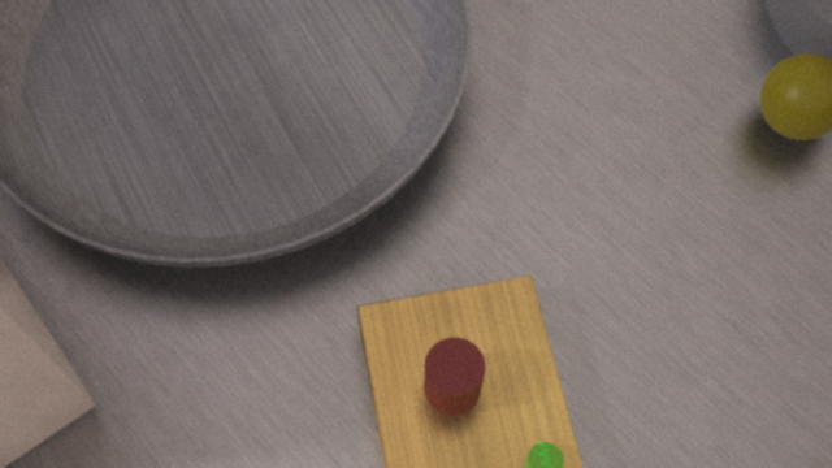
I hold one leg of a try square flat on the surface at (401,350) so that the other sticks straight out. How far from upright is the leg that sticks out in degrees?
0 degrees
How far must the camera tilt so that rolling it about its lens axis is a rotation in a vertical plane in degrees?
64 degrees
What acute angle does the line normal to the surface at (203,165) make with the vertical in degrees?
0 degrees
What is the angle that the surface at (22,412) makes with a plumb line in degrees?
0 degrees
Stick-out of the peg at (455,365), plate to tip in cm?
2.0 cm
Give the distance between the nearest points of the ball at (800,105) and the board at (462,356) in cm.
10.5 cm
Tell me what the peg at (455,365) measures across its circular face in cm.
1.7 cm
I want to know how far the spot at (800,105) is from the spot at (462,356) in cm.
14.8 cm
